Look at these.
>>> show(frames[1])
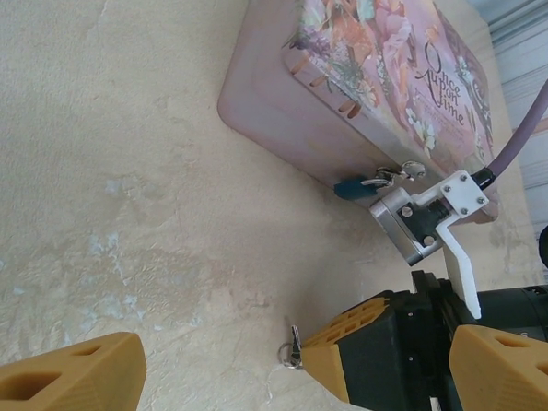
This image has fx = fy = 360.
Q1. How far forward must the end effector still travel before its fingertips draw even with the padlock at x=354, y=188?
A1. about 0.188 m

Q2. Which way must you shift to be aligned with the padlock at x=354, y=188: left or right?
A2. right

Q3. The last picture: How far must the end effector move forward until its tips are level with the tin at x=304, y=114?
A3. about 0.154 m

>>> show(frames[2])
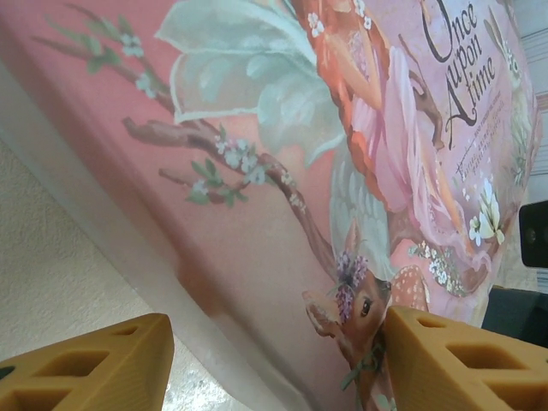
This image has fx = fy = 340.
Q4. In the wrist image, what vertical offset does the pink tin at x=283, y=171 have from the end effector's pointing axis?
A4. up by 0.047 m

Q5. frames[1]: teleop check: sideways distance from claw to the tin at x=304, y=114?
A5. right by 0.006 m

